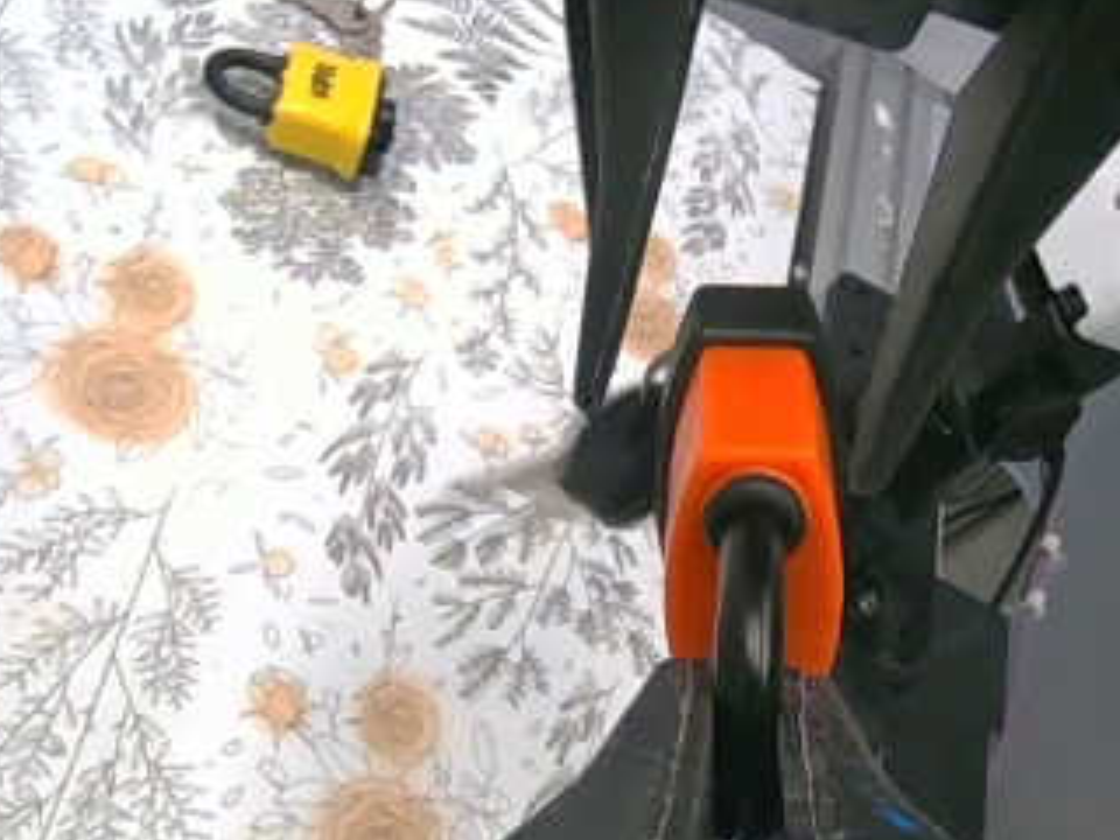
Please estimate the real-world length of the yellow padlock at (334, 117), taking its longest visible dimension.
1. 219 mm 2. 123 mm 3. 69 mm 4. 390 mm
3.
